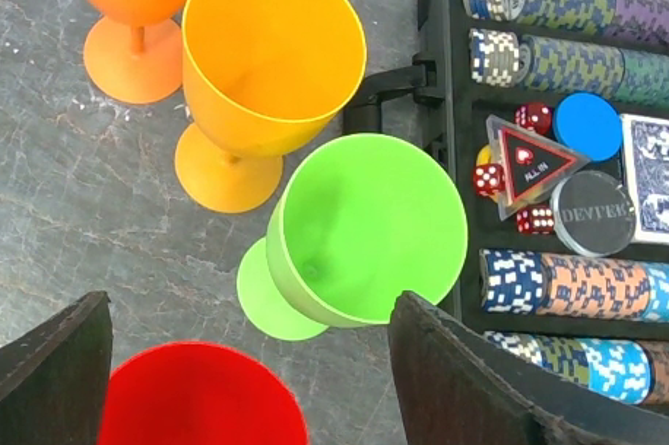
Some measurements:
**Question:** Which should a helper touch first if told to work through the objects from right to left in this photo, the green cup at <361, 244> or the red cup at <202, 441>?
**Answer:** the green cup

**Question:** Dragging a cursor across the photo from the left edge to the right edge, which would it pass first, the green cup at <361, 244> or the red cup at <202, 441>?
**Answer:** the red cup

